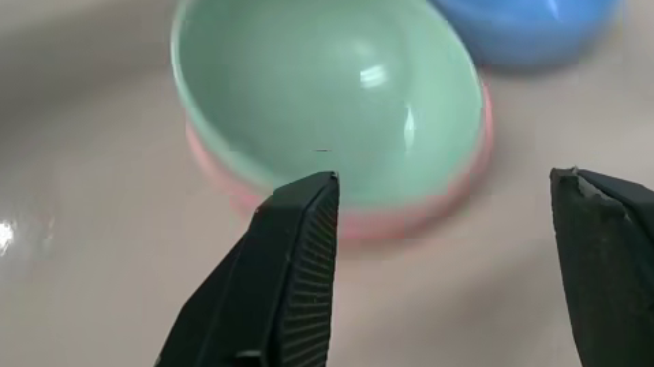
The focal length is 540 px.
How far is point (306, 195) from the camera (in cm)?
8.2
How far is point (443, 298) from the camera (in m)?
0.24
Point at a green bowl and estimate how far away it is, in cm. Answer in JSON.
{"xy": [314, 64], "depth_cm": 27.0}
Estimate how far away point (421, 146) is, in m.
0.26
